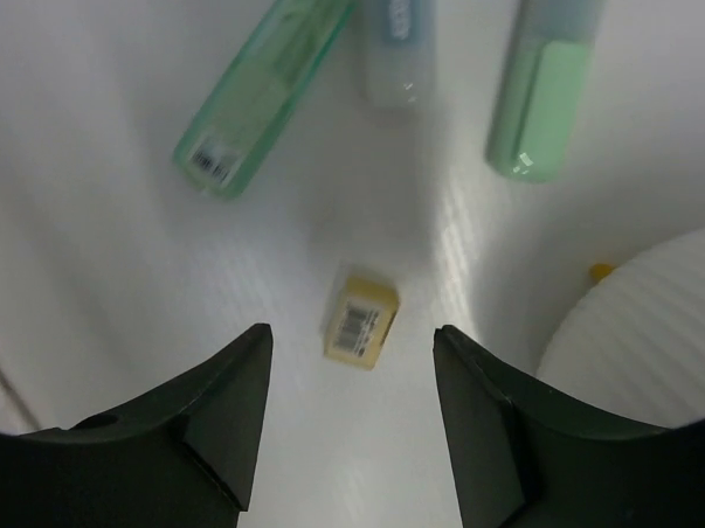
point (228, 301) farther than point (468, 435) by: 3.5 in.
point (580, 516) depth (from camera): 2.3 in.
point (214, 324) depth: 7.7 in.
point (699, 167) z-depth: 6.6 in.
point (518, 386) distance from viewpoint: 3.5 in.
